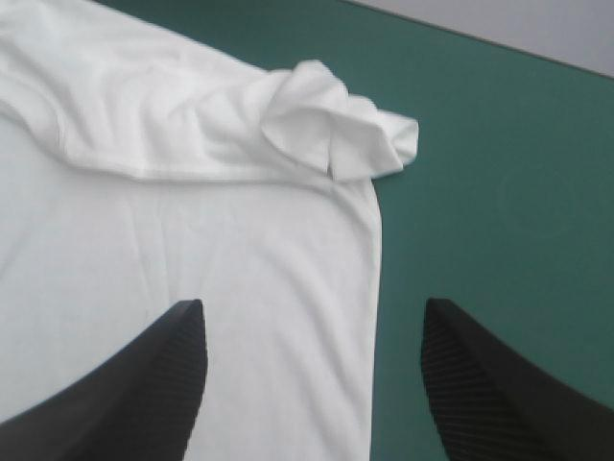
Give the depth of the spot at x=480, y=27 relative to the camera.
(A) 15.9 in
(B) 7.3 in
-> (A)
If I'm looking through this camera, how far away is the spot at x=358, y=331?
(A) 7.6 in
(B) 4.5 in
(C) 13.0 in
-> (C)
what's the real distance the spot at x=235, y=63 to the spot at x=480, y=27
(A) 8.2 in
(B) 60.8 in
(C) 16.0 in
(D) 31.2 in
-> (A)
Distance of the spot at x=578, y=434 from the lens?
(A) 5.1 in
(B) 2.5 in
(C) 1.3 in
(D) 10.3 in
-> (B)
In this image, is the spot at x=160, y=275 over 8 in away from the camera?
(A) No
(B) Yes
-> (B)
